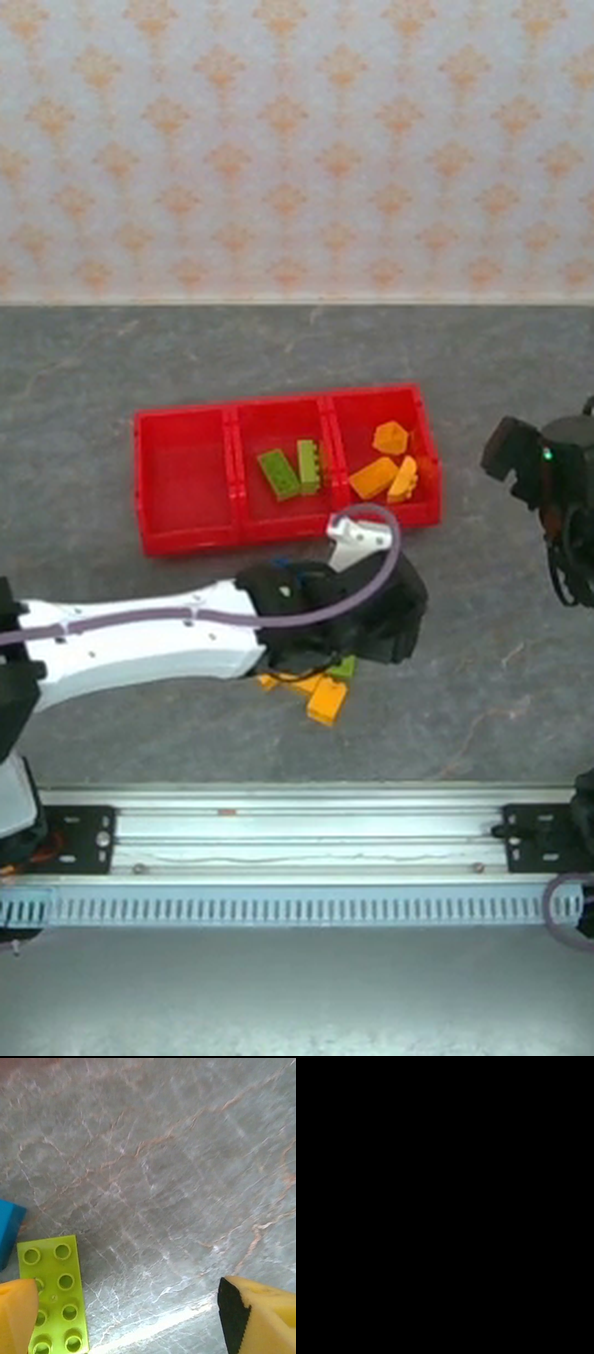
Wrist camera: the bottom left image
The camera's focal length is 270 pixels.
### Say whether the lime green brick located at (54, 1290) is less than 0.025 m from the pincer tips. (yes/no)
no

